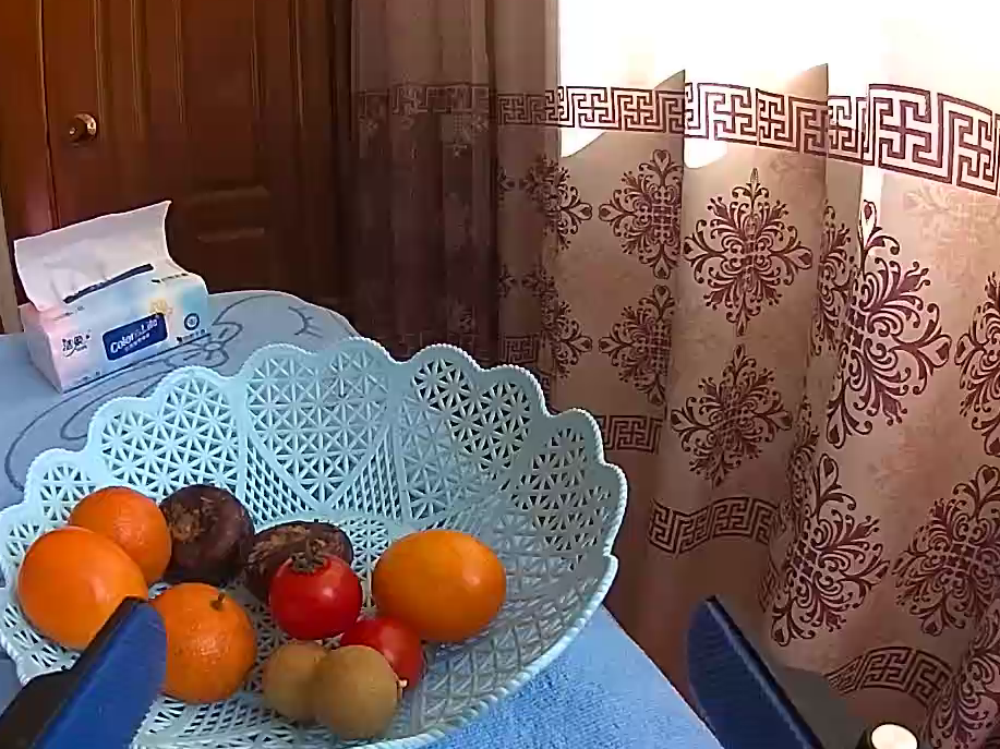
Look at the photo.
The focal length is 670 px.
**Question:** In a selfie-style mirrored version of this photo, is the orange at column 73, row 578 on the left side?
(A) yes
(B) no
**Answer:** (B) no

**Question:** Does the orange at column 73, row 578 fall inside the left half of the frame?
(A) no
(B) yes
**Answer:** (B) yes

